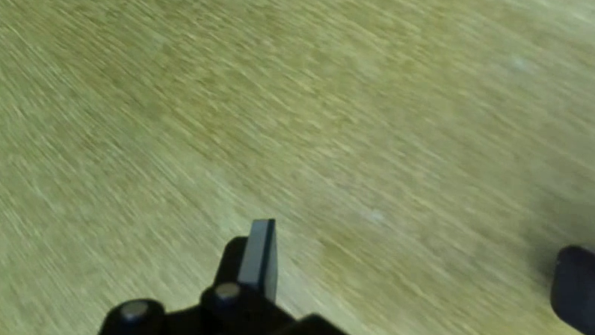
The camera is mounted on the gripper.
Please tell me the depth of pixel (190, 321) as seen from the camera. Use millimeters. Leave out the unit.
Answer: 111
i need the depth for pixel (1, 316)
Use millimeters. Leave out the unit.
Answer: 335
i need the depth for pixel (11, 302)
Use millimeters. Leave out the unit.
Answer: 332
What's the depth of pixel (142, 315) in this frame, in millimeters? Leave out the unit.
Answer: 106
